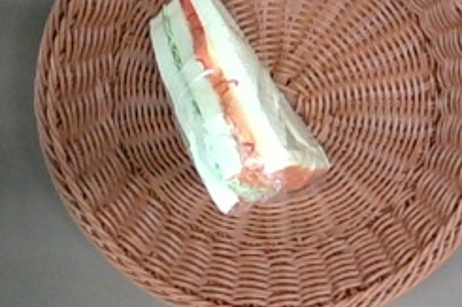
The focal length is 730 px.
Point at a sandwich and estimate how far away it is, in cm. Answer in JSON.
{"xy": [232, 102], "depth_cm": 40.5}
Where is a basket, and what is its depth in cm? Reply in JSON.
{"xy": [430, 8], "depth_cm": 45.5}
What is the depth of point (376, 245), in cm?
49.6
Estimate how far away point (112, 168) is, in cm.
50.4
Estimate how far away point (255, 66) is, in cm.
42.4
